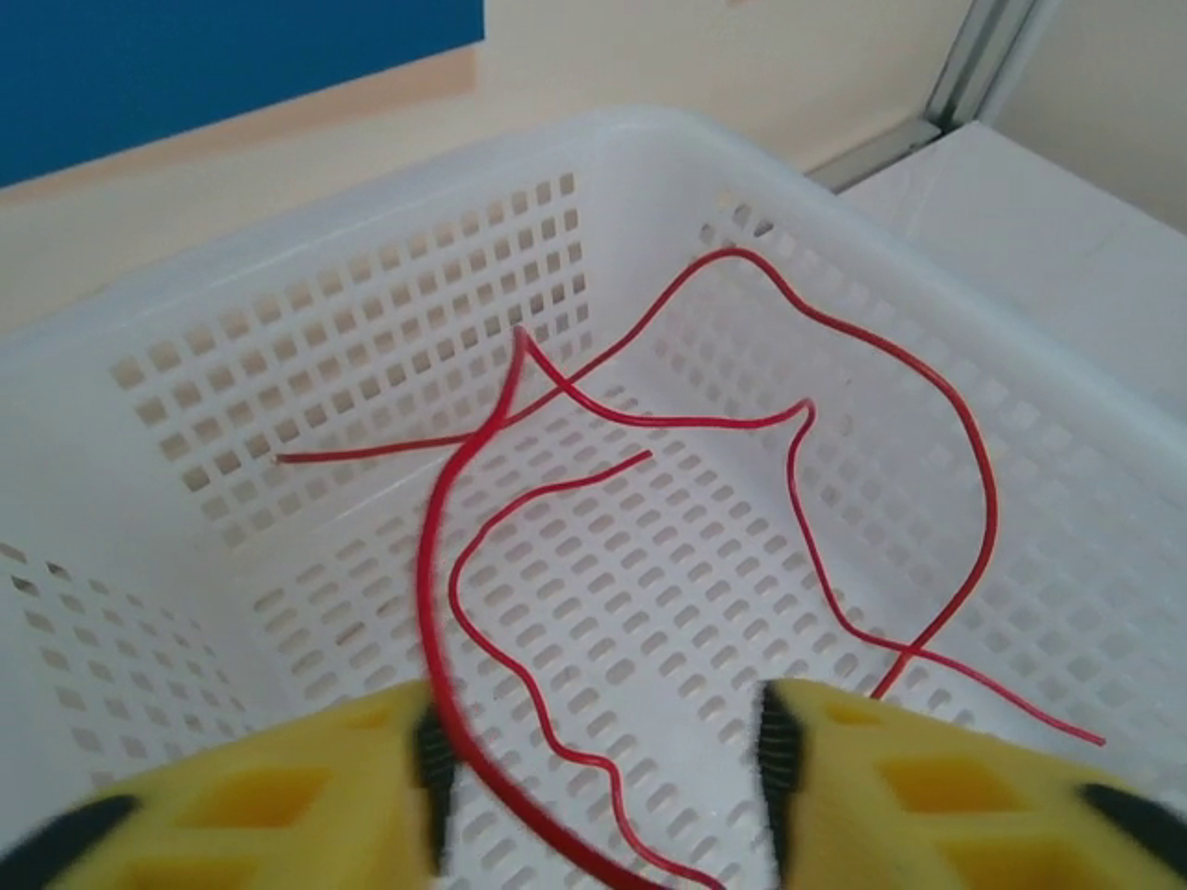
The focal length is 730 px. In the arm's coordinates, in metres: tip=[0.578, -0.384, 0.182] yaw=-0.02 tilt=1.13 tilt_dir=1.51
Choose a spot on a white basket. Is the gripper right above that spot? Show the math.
White basket: at (204, 592)
Going straight down, the gripper lands at: (567, 887)
Error right in the picture ~ -0.121 m
Error up in the picture ~ 0.080 m
Picture right, in the arm's axes = (cos(yaw), sin(yaw)) = (cos(-0.02), sin(-0.02)) = (1.000, -0.020)
Picture up, in the arm's axes = (-sin(yaw), cos(yaw)) = (0.020, 1.000)
Move = error right * picture right + error up * picture up = -0.121 * (1.000, -0.020) + 0.080 * (0.020, 1.000) = (-0.119, 0.082) m
Target = tip + move = (0.578, -0.384) + (-0.119, 0.082) = (0.459, -0.302) m
Length of the move = sqrt((-0.119)**2 + 0.082**2) = 0.145 m
Lined up (within 0.02 m)? 0.145 >= 0.02, so no
